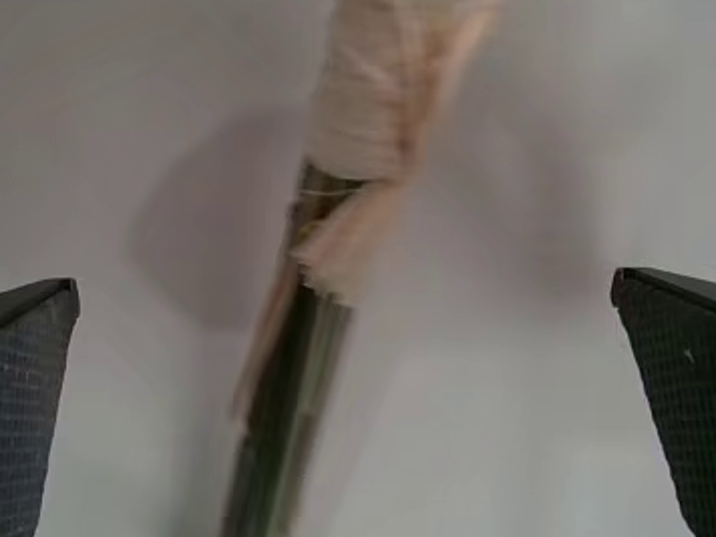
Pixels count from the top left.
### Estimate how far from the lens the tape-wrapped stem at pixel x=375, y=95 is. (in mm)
81 mm.

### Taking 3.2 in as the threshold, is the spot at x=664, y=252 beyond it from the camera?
Yes.

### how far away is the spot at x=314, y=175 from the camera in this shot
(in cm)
9 cm.

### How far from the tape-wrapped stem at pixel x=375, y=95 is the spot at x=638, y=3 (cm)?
4 cm.

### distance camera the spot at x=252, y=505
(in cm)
11 cm.

